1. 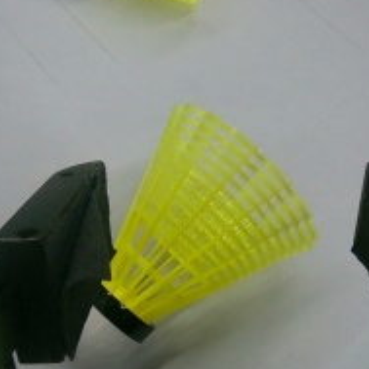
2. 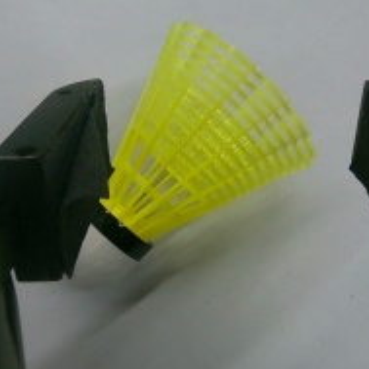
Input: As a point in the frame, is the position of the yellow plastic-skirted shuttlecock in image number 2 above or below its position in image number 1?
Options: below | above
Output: above
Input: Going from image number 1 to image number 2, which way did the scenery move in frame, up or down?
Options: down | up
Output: up
